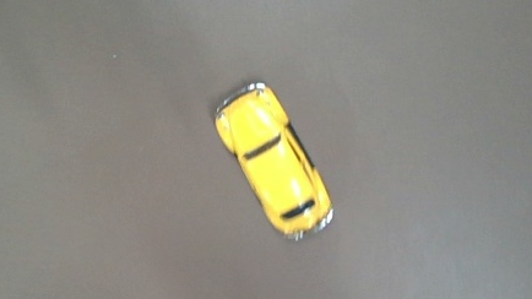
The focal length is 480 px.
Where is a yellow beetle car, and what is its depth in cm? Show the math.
Position in the image: (255, 130)
Edges: (248, 178), (302, 146)
Size in pixels = sqrt((302 - 248)^2 + (178 - 146)^2) = 63 px
Physical size: about 4.4 cm
Depth = focal length * physical size / size in pixels = 480 * 4.4 / 63 = 33.5 cm
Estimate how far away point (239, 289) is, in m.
0.382
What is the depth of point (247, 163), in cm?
33.0
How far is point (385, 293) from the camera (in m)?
0.368
